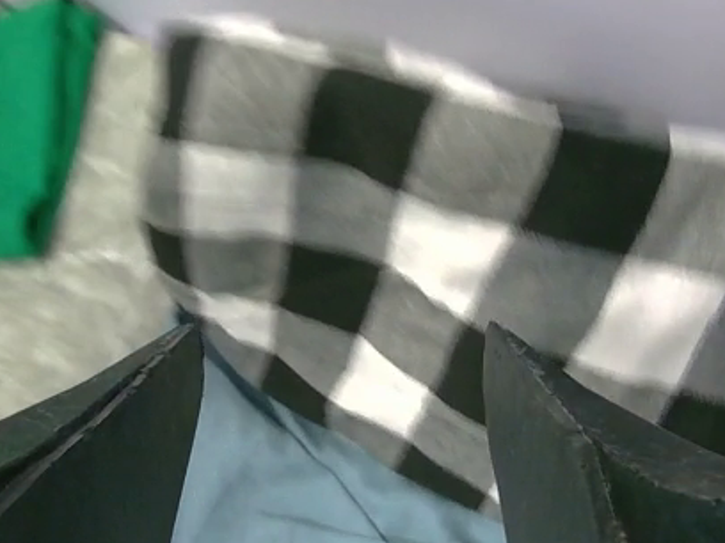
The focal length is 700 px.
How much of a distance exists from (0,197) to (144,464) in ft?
1.410

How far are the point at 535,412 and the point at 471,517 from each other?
23.1cm

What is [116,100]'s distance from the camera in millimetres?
513

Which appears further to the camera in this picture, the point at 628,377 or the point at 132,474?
the point at 628,377

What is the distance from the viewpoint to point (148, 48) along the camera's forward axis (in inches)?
20.49

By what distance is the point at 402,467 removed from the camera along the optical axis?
0.305m

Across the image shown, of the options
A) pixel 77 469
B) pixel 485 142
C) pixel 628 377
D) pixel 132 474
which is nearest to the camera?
pixel 77 469

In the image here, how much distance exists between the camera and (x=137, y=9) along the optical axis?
1.643 ft

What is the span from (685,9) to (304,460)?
0.862 ft

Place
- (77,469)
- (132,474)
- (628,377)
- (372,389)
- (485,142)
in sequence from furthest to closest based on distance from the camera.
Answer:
1. (372,389)
2. (628,377)
3. (485,142)
4. (132,474)
5. (77,469)

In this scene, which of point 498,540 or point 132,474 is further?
point 498,540

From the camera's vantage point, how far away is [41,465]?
0.079 metres

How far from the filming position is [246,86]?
229mm

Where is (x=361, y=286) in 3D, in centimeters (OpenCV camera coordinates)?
(0.0, 0.6, 27.4)

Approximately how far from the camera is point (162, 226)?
26.5 centimetres

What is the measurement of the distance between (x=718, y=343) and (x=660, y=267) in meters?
0.033

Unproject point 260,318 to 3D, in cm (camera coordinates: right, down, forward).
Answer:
(-4.5, 2.1, 30.7)

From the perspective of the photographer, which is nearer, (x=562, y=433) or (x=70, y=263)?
(x=562, y=433)

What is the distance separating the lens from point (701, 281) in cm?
24.3

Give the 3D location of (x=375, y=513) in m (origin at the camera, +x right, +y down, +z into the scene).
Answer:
(0.006, 0.115, 0.333)

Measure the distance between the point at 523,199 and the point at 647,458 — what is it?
0.522ft

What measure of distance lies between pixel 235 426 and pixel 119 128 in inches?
9.71

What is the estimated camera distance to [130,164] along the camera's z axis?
48.3 cm
